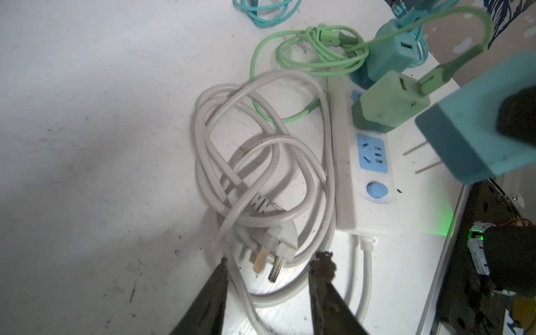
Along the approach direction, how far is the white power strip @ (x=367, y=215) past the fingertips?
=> about 6.4 cm
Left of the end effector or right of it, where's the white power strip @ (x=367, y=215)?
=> right
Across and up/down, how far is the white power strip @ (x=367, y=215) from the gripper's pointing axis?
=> 8.8 cm right; 2.2 cm down
